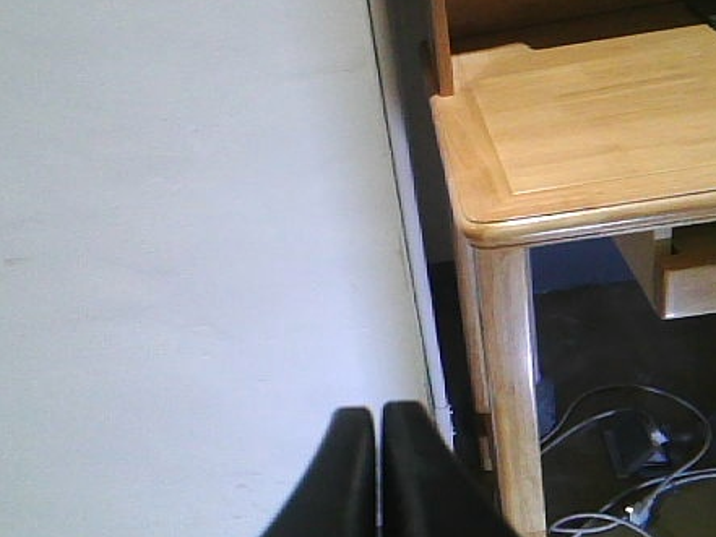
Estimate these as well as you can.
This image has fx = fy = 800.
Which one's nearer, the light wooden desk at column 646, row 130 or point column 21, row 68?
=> light wooden desk at column 646, row 130
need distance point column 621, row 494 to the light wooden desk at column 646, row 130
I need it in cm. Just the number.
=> 81
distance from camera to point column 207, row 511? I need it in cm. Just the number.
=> 116
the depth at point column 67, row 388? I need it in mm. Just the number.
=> 1047
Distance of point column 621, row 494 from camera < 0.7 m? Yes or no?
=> no
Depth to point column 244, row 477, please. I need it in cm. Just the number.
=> 113
